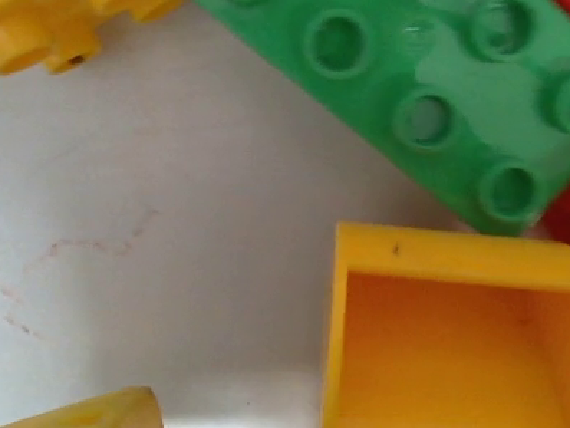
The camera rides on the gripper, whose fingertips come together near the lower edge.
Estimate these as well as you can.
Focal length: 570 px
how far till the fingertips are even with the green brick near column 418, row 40 1 centimeter.
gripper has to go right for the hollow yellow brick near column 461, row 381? Yes.
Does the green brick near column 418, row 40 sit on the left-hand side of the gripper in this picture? No.
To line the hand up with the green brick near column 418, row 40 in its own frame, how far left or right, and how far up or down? Go 0.011 m to the right and 0.059 m up.
